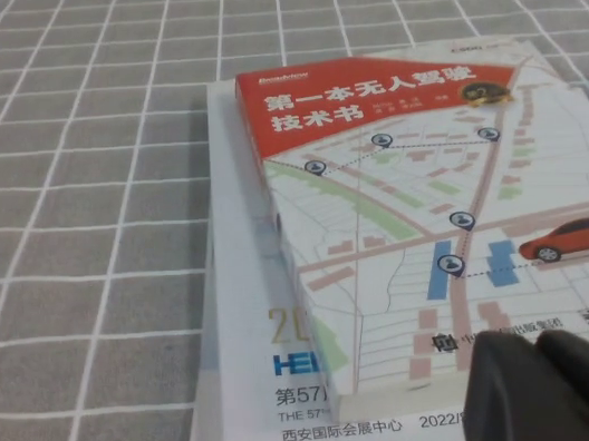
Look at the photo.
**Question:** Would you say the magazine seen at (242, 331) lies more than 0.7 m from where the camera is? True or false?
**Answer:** False

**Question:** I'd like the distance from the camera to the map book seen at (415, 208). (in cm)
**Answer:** 29.8 cm

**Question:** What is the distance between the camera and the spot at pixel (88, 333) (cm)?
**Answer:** 29.6 cm

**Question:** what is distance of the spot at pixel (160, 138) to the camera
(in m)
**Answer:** 0.422 m

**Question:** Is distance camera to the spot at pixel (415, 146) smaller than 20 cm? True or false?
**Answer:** False

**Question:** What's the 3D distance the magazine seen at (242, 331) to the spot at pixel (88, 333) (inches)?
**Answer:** 3.0 in

